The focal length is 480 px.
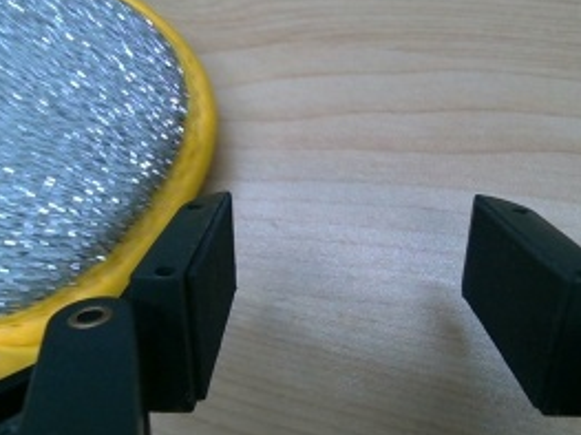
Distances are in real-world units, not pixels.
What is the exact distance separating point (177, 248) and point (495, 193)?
0.096 meters

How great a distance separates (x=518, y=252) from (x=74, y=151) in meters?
0.100

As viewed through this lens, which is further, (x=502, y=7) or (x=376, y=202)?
(x=502, y=7)

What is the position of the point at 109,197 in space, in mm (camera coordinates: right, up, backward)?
(-42, 5, -114)

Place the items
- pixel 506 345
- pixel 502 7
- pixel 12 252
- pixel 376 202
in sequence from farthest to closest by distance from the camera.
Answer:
pixel 502 7 > pixel 376 202 > pixel 12 252 > pixel 506 345

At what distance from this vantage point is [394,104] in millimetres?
148

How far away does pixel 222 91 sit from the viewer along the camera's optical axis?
15.5 cm

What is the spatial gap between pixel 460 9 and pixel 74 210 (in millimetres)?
138

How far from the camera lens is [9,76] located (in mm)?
129

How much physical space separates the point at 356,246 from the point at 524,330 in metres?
0.059

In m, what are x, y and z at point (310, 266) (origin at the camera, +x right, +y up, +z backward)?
(0.006, -0.013, -0.130)

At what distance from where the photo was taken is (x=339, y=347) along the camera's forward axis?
12.1 centimetres

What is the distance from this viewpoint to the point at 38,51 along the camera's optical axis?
0.132m

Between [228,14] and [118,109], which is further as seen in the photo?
[228,14]

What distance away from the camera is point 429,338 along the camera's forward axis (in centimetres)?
12.0

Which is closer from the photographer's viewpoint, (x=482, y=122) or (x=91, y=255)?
(x=91, y=255)

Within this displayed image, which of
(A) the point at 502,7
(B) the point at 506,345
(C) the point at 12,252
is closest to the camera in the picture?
(B) the point at 506,345

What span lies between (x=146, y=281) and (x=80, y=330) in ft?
0.035

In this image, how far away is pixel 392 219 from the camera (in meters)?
0.134

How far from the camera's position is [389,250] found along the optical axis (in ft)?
0.428

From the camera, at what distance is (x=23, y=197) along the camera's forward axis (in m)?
0.111

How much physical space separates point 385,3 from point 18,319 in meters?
0.146

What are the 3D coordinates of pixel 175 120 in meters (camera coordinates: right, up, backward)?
(-0.030, 0.025, -0.125)
